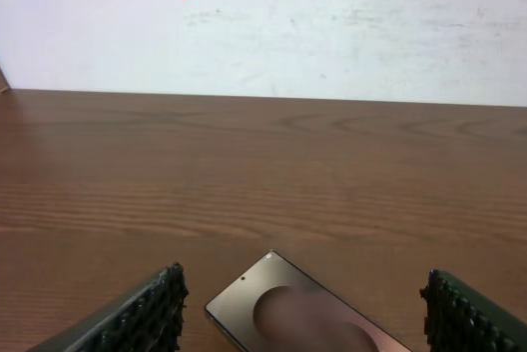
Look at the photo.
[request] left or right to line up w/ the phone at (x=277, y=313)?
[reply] left
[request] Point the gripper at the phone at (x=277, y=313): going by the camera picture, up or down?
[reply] down
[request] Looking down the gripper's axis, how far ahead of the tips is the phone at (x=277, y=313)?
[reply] 0.104m
